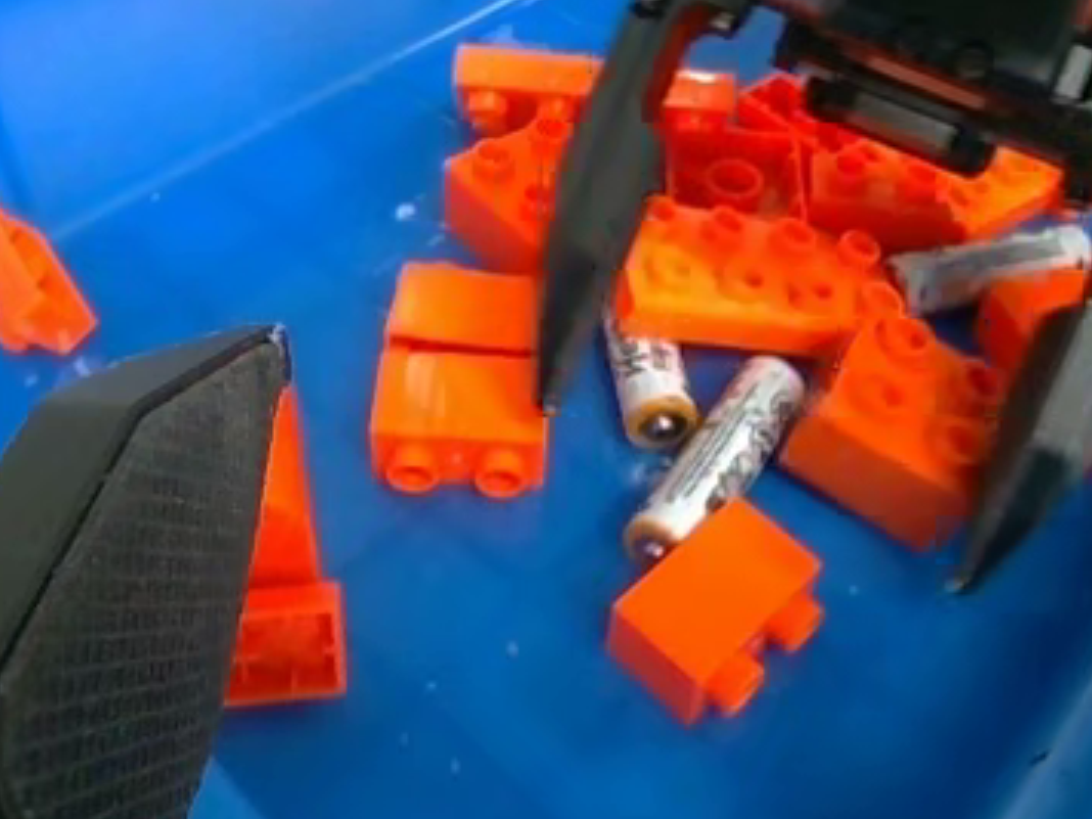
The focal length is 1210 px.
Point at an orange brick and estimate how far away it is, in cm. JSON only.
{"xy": [725, 599], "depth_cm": 19.0}
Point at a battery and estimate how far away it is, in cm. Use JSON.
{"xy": [731, 446], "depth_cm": 21.1}
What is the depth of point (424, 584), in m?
0.206
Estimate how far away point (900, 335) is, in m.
0.227
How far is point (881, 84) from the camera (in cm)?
20.4
